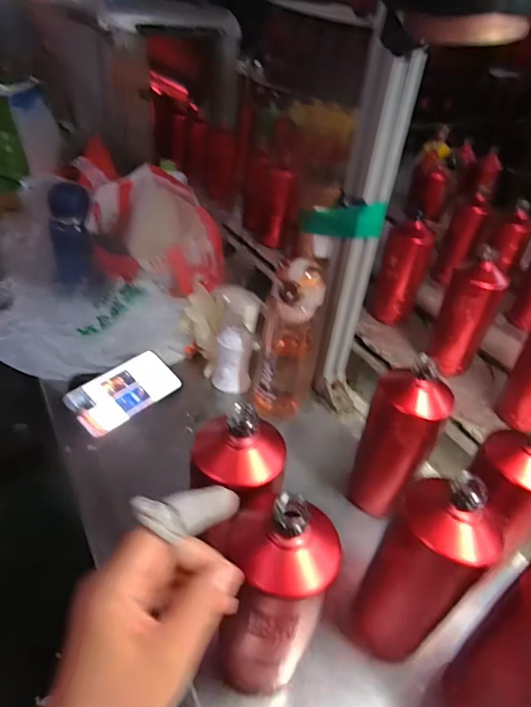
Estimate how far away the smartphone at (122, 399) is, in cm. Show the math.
Opposite edges: (76, 419), (167, 366)
True span across the view ≈ 15.1 cm
Span in the image = √((167 - 76)² + (419 - 366)²) = 105 px
Focal length ≈ 460 px
Depth = focal length · true span / span in the image = 460 · 15.1 / 105 = 66.2 cm
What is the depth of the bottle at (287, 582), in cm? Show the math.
Opposite edges: (286, 492), (267, 695)
True span across the view ≈ 16.1 cm
Span in the image = √((286 - 267)² + (695 - 492)²) = 204 px
Depth = focal length · true span / span in the image = 460 · 16.1 / 204 = 36.3 cm
